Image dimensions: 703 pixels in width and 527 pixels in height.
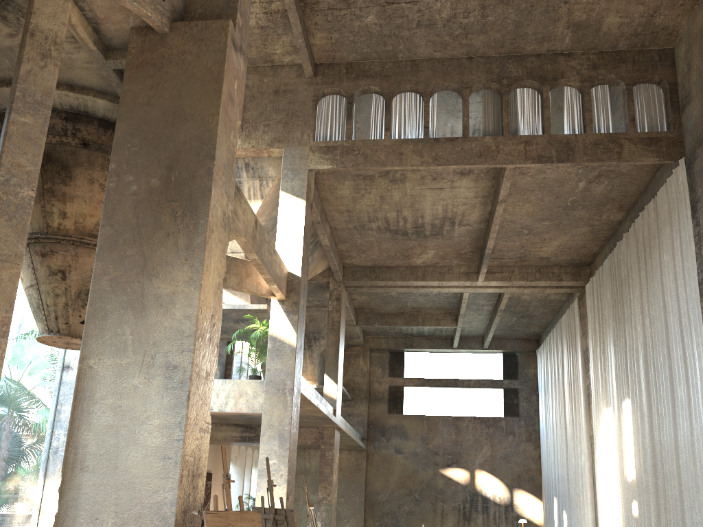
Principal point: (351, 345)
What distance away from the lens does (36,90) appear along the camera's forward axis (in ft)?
18.2

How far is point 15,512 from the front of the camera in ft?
154

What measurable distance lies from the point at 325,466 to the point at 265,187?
9.01 m

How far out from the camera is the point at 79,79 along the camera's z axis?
7.28 m

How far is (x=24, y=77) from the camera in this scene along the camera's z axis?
5.49 m

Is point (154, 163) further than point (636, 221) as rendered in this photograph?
No

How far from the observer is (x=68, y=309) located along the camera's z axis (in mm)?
8276

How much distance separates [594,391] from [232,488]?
13.6m

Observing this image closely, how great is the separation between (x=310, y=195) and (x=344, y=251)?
5.67 meters

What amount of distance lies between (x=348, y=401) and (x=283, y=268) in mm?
16963

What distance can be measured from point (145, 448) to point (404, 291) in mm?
16732

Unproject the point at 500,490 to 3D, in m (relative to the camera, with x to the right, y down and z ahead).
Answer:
(6.77, 6.58, 27.34)

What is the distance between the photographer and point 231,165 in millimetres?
6376

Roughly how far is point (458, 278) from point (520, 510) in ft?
41.1

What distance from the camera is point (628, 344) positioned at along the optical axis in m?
15.4

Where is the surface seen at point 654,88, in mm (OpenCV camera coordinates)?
(6748, -5706, 13432)

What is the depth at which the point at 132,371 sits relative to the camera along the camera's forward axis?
17.8 feet

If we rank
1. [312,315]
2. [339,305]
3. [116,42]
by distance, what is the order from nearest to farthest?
[116,42] < [339,305] < [312,315]

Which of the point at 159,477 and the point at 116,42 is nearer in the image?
the point at 159,477

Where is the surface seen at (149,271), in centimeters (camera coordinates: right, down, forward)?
(-190, -69, 567)

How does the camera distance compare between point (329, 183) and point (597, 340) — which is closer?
point (329, 183)

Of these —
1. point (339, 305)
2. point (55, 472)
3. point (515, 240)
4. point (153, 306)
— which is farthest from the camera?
point (339, 305)

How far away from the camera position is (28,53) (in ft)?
18.2
